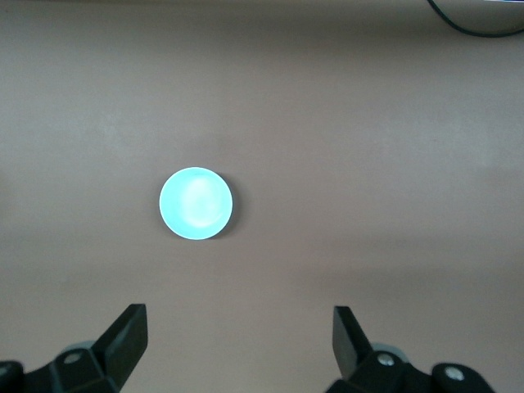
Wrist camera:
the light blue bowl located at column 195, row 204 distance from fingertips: 16.0 inches
